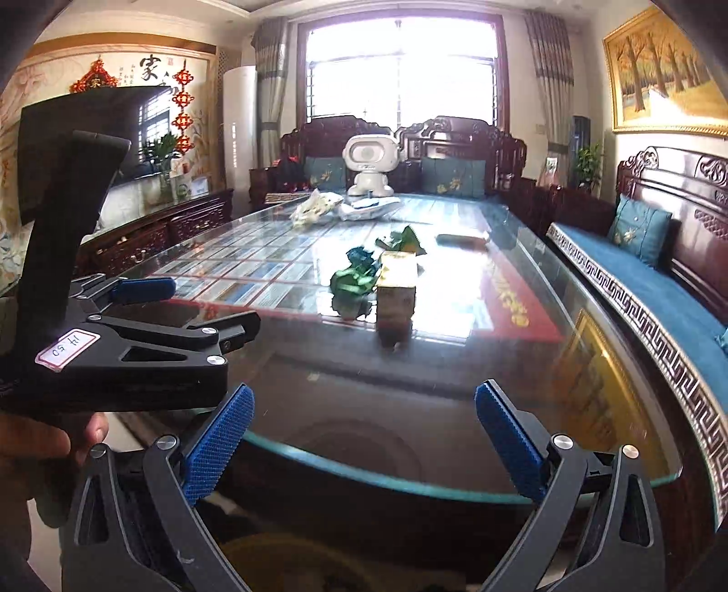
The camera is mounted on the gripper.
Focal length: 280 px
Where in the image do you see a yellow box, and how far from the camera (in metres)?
(396, 283), 0.308 m
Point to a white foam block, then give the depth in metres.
Can't see any white foam block.
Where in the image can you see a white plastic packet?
(369, 207)
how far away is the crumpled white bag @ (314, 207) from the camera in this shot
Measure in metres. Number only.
0.728
